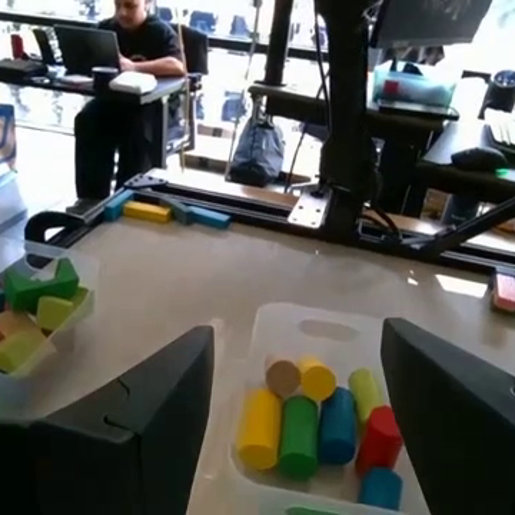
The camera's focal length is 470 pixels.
Query: With x increasing rightward in the image, would sorting the list [the yellow cylinder @ (261,415), the green block @ (23,288)] by ascending x leave it unchanged?
Result: No
Query: A gripper sweeps horizontally across the image from the left edge to the right edge. Which does it pass first, the red block @ (382,442) or the green block @ (23,288)?
Result: The green block
Query: In the picture, is moving to the red block @ (382,442) from the centre a move towards or away from the right edge?
Result: Towards
Query: If each object's y is its pixel distance from the top edge of the image, which is farther from zero, the yellow cylinder @ (261,415) or the green block @ (23,288)?
Result: The yellow cylinder
